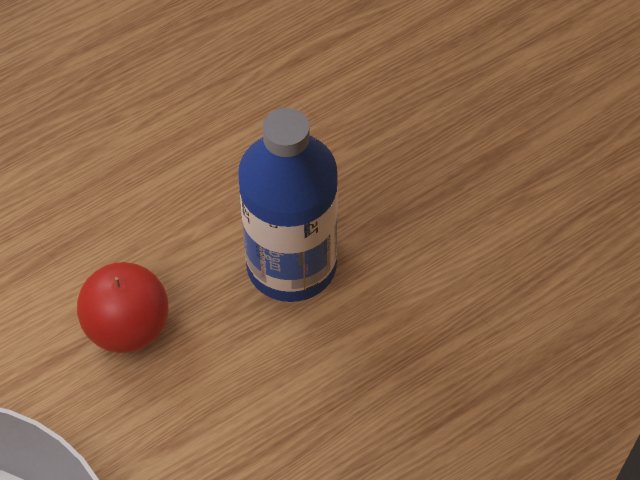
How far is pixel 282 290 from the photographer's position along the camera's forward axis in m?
1.153

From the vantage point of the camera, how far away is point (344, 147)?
1238 millimetres

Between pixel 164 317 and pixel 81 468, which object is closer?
pixel 81 468

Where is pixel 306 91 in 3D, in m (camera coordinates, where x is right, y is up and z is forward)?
(-0.011, 0.116, 1.267)

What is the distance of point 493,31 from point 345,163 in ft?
0.577

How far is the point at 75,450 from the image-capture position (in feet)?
3.464

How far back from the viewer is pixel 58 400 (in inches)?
44.30

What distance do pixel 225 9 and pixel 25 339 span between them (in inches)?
13.07

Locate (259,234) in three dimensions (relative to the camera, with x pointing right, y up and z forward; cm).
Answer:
(-4.1, 0.4, 110.1)

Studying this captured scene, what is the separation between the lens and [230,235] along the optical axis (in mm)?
1197

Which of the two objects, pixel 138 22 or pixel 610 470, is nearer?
pixel 610 470

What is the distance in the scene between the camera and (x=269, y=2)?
131.6 centimetres

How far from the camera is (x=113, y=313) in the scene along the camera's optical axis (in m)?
1.100

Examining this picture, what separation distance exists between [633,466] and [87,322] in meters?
0.657

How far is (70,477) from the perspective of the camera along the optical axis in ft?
3.485

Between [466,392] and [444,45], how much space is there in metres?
0.309

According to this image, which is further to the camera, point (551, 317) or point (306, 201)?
point (551, 317)
